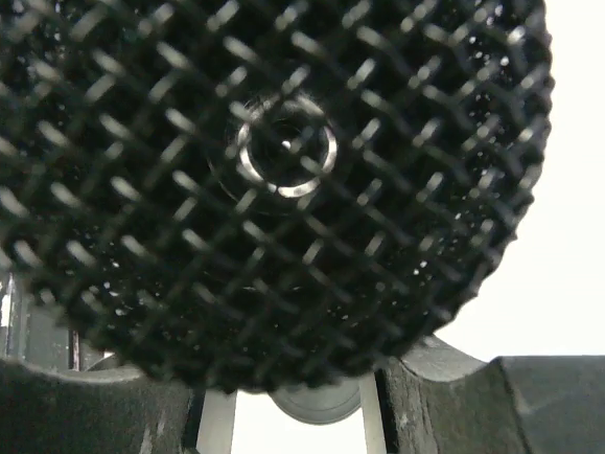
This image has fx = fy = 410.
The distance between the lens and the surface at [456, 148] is 62 millimeters.
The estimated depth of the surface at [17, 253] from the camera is 63 millimeters.
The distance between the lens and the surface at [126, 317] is 65 millimeters.
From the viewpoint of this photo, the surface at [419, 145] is 60 millimeters away.
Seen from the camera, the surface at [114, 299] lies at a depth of 64 millimeters.
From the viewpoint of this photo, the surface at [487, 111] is 61 millimeters away.
